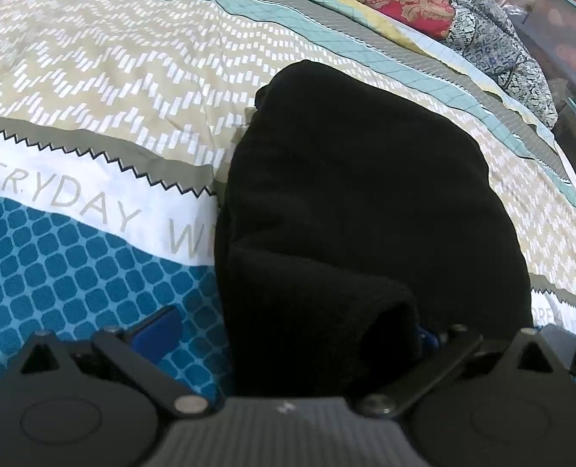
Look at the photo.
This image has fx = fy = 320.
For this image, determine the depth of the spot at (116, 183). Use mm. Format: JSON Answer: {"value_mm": 151}
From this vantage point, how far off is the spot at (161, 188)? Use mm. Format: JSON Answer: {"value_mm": 163}
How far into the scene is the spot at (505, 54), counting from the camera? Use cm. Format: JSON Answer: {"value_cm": 61.7}
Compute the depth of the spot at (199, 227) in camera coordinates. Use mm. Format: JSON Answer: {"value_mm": 161}
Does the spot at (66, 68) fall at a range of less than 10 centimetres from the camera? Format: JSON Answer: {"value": false}
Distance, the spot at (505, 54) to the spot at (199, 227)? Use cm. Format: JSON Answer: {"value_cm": 92.7}
